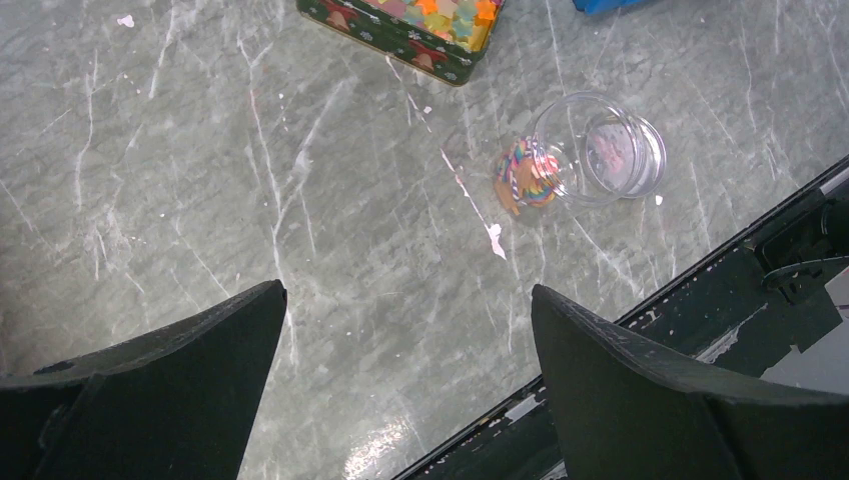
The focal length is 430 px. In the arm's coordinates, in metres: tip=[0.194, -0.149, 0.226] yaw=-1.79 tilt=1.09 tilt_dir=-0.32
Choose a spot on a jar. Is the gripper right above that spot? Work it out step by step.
Jar: at (588, 155)
Where the gripper would land: (363, 311)
Offset right in the picture ~ 0.210 m
Offset up in the picture ~ 0.153 m
Picture right, in the arm's axes = (cos(yaw), sin(yaw)) = (cos(-1.79), sin(-1.79)) = (-0.217, -0.976)
Picture up, in the arm's axes = (-sin(yaw), cos(yaw)) = (0.976, -0.217)
Move = offset right * picture right + offset up * picture up = 0.210 * (-0.217, -0.976) + 0.153 * (0.976, -0.217) = (0.104, -0.238) m
New position = tip + move = (0.194, -0.149) + (0.104, -0.238) = (0.298, -0.387) m
Distance to move = sqrt(0.104**2 + (-0.238)**2) = 0.260 m
Lined up (within 0.02 m)? 0.260 >= 0.02, so no
